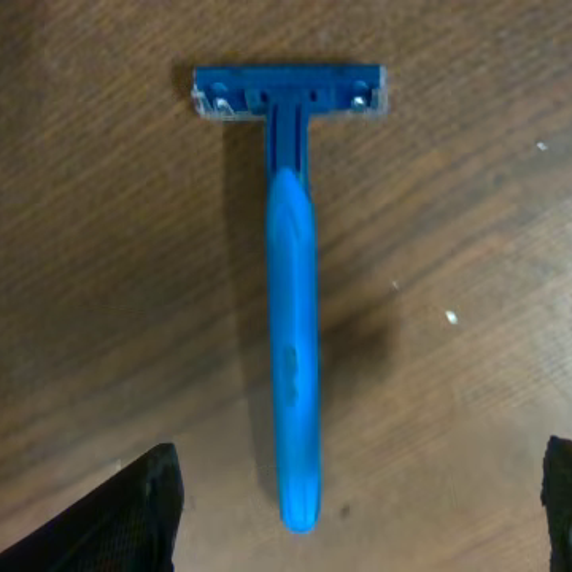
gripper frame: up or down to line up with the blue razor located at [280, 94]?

up

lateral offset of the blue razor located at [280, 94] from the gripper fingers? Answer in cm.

left by 1.5 cm

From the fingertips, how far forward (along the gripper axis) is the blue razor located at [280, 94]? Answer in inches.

2.1 in

